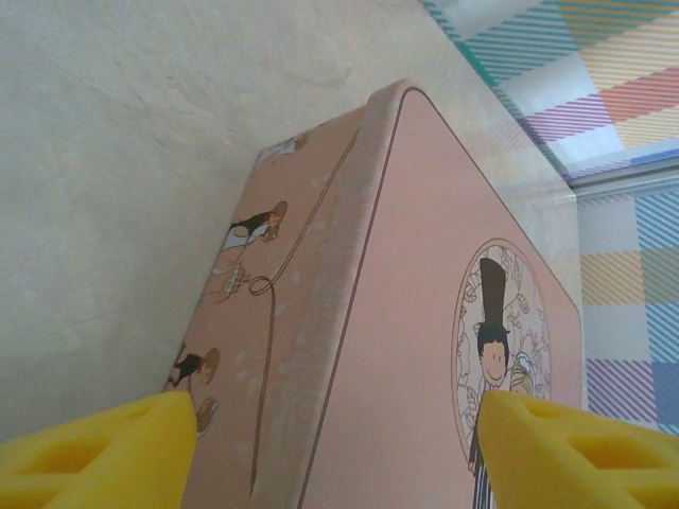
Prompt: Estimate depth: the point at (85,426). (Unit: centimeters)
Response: That's 7.3 centimeters.

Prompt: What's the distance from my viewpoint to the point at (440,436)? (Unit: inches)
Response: The point at (440,436) sits about 5.6 inches away.

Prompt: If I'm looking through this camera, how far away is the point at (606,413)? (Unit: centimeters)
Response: Somewhere near 64.4 centimeters.

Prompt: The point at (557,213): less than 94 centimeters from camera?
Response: Yes.

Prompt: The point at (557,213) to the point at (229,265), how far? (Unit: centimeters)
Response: Just about 56.6 centimeters.

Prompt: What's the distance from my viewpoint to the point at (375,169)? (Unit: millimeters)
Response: 136 millimeters or so.

